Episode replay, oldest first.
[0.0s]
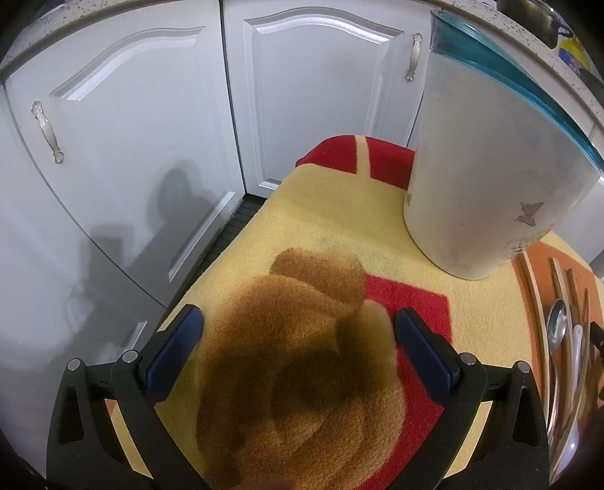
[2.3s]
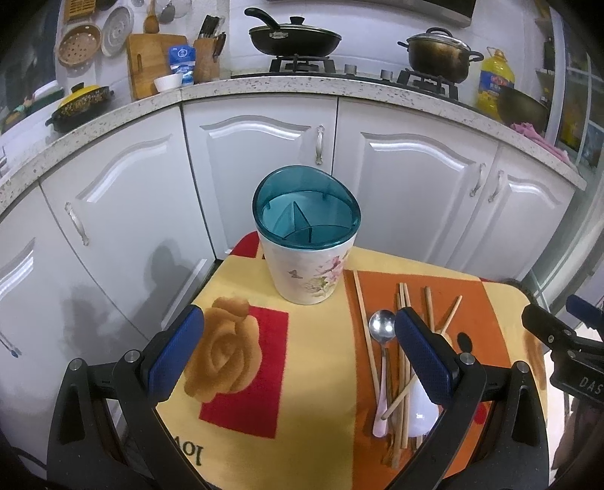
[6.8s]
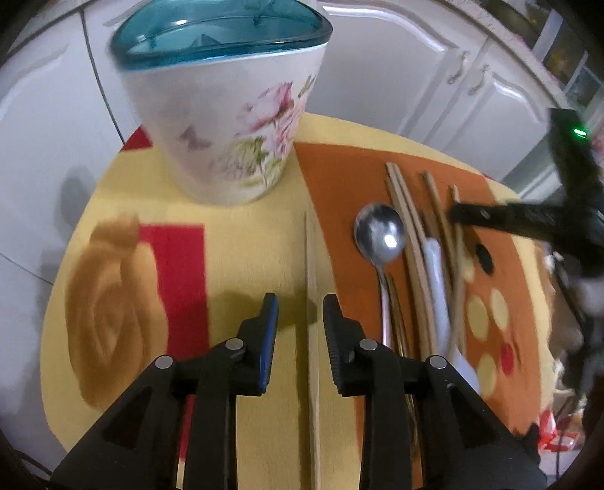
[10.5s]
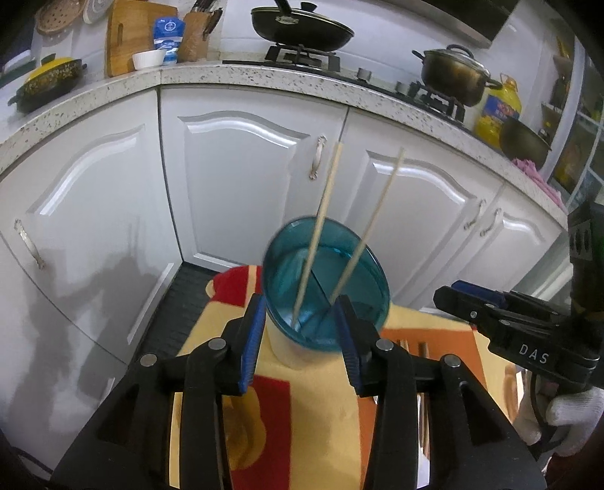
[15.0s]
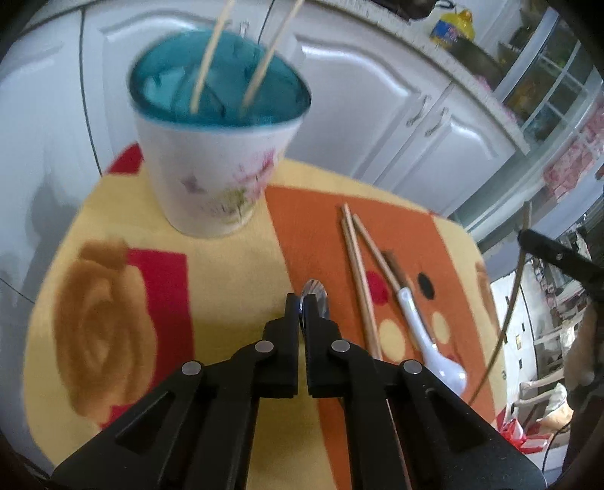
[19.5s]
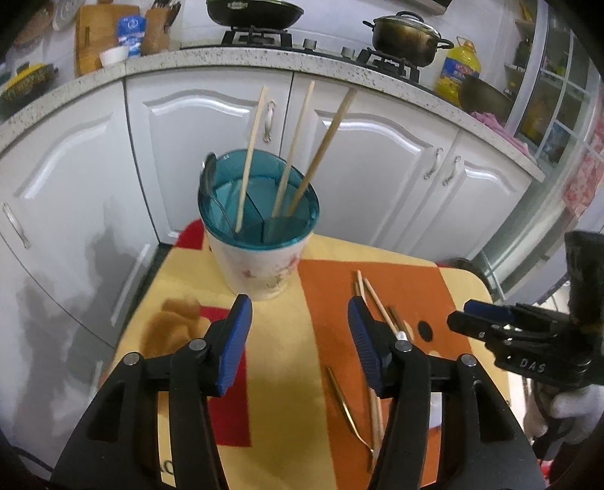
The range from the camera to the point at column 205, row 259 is 31.0 cm.
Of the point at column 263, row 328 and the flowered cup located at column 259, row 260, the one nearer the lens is the flowered cup located at column 259, row 260.
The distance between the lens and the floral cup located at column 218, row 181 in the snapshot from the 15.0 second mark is 12.5 cm.
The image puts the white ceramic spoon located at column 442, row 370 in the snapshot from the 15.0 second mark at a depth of 17.8 cm.
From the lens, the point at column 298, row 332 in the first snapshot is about 10.5 cm away.
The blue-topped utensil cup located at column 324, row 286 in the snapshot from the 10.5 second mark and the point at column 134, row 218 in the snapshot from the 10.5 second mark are 52.8 cm apart.
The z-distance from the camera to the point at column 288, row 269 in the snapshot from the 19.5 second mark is 24.0 cm.
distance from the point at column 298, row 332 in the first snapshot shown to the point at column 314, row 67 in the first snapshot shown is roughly 49.6 cm
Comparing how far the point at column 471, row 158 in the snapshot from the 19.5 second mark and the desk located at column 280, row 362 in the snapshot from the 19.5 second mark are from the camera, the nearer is the desk located at column 280, row 362 in the snapshot from the 19.5 second mark.
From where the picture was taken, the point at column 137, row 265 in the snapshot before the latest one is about 15.3 cm away.
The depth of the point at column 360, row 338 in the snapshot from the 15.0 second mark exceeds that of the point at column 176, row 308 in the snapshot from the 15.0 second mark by 3.6 cm.
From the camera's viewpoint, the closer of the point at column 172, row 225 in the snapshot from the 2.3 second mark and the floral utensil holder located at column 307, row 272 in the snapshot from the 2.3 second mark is the floral utensil holder located at column 307, row 272 in the snapshot from the 2.3 second mark.
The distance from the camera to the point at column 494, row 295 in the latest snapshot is 71.8 cm.
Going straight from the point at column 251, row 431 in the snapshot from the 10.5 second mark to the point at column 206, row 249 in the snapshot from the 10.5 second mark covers 67.8 cm.
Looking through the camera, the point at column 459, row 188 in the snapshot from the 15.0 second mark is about 71.2 cm away.
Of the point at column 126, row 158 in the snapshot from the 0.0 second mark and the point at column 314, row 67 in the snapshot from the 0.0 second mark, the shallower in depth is the point at column 126, row 158 in the snapshot from the 0.0 second mark.
